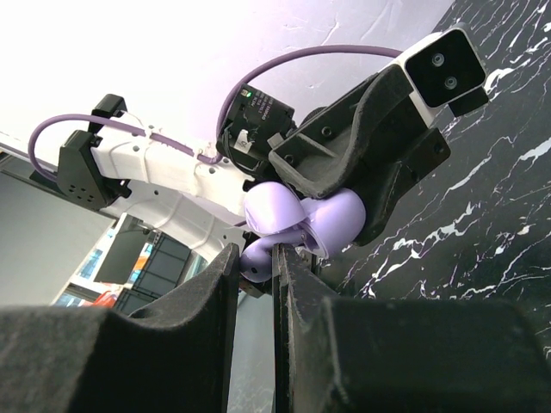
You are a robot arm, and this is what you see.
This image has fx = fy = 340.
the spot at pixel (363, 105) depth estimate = 19.1 centimetres
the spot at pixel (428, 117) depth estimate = 23.7 centimetres
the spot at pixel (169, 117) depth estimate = 76.5 centimetres
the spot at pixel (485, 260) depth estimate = 26.4 centimetres
